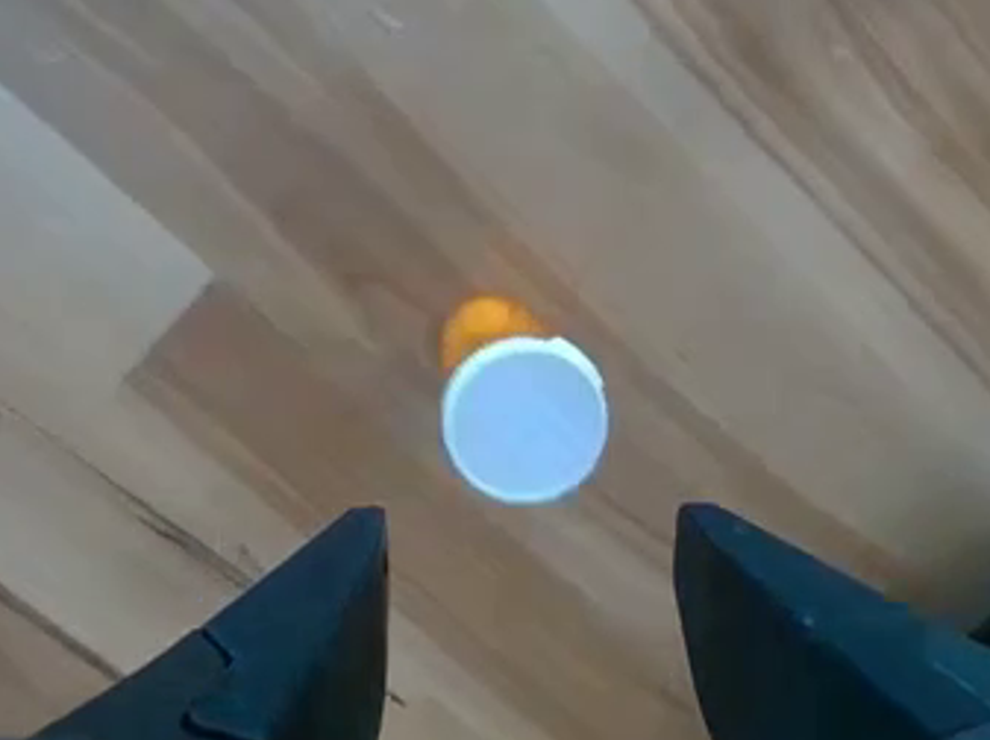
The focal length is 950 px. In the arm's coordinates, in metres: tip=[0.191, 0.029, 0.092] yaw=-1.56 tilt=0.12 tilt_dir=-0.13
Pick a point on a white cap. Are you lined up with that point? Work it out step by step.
White cap: pixel (527, 403)
Going straight down, the gripper lands at: (518, 439)
Error right in the image ≈ 0.002 m
Error up in the image ≈ 0.005 m
Image right, in the arm's axes = (cos(yaw), sin(yaw)) = (cos(-1.56), sin(-1.56)) = (0.011, -1.000)
Image up, in the arm's axes = (-sin(yaw), cos(yaw)) = (1.000, 0.011)
Move = error right * image right + error up * image up = 0.002 * (0.011, -1.000) + 0.005 * (1.000, 0.011) = (0.005, -0.002) m
Goal = tip + move = (0.191, 0.029) + (0.005, -0.002) = (0.196, 0.027) m
Distance to move = sqrt(0.005^2 + (-0.002)^2) = 0.005 m
Lined up (within 0.02 m)? 0.005 < 0.02, so yes
